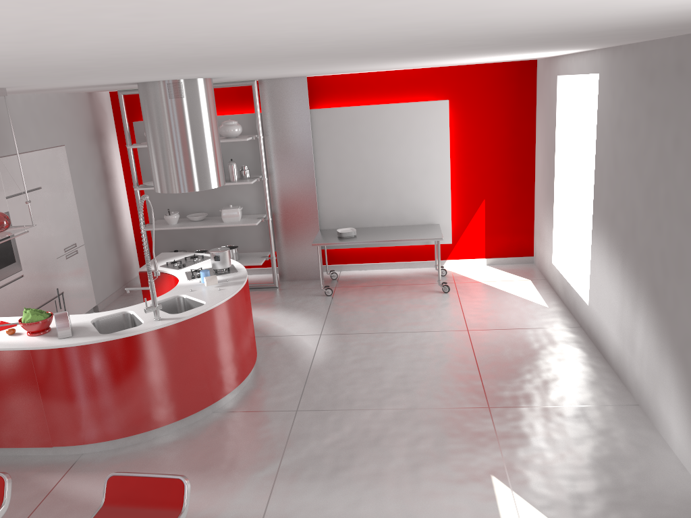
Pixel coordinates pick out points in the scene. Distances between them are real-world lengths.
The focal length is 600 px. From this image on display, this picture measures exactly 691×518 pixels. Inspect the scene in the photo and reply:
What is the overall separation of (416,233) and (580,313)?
7.02ft

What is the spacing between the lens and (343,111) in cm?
740

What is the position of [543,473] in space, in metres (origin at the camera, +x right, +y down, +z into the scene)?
(1.26, 1.36, 3.80)

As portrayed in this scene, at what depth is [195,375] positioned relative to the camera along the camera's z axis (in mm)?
4594

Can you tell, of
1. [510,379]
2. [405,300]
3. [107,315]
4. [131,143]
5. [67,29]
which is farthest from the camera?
[131,143]

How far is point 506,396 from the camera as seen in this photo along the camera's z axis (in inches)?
187

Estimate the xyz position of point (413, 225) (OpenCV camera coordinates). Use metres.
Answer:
(0.87, -0.43, 7.65)

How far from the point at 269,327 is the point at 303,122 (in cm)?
262

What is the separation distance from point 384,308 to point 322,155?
2159 mm

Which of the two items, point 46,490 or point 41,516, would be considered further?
point 46,490

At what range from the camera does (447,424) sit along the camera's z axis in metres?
4.42

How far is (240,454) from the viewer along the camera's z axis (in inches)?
167

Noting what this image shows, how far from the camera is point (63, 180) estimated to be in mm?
6742

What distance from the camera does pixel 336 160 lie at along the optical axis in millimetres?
7574

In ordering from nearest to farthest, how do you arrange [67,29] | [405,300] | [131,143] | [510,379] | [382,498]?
[67,29], [382,498], [510,379], [405,300], [131,143]

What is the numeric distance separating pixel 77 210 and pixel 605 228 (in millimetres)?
5682

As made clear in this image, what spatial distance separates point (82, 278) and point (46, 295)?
73cm

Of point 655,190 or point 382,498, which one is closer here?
point 382,498

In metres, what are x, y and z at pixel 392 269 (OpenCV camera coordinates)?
(0.64, 0.14, 8.19)

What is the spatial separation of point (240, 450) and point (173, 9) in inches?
146

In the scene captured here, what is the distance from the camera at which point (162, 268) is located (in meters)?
5.79

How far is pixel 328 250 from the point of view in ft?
27.0

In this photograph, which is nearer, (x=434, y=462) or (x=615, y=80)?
(x=434, y=462)
